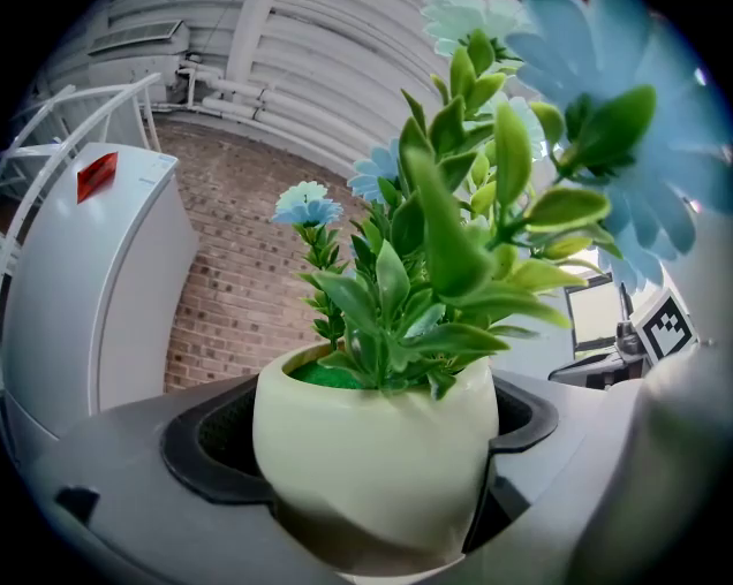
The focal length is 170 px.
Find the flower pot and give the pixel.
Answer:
(376,457)

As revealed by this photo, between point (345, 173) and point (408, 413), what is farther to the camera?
point (345, 173)

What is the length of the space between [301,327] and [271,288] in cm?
28.2

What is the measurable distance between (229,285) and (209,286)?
0.113 m

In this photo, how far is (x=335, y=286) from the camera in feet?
0.220

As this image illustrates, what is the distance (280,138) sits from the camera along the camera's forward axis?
1.019 metres

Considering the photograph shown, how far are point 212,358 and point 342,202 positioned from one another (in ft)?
4.496

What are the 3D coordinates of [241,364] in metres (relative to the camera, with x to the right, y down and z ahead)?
(-0.642, 0.372, 0.749)

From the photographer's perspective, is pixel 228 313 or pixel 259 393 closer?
pixel 259 393

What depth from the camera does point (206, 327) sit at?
2.270 ft

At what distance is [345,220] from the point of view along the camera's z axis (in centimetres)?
128.4

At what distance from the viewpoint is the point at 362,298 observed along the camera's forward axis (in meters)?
0.067

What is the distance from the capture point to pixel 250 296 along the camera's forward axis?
846 millimetres

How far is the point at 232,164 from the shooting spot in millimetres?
873

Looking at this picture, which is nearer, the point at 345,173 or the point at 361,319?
the point at 361,319

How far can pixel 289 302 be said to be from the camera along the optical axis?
37.70 inches

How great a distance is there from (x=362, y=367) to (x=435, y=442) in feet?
0.130

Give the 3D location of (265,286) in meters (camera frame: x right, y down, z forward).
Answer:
(-0.566, -0.035, 0.900)
